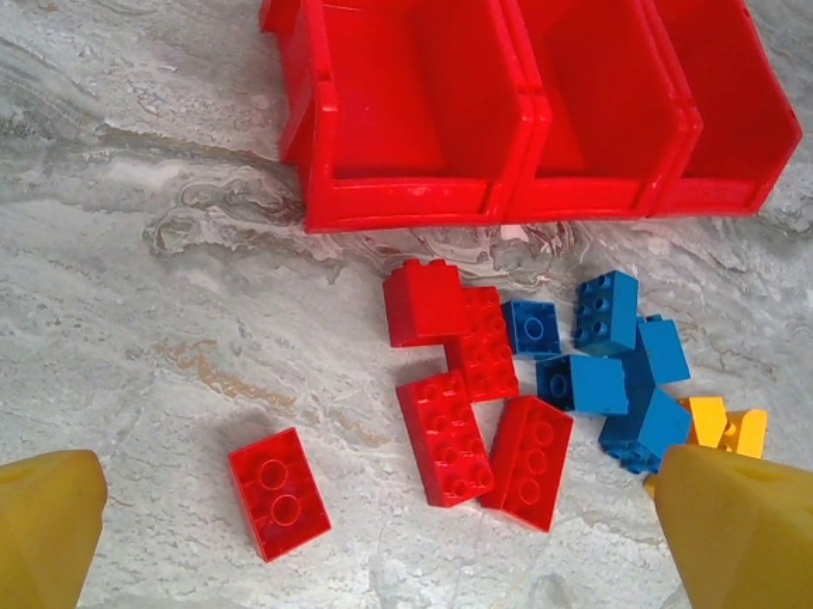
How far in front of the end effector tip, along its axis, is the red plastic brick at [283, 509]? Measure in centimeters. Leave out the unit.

10.4

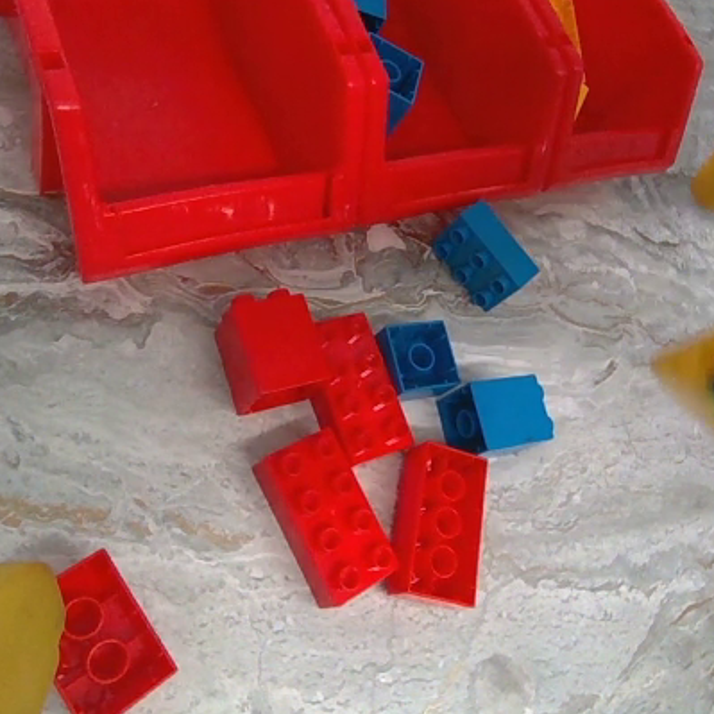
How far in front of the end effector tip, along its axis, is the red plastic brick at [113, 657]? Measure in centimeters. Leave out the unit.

8.8

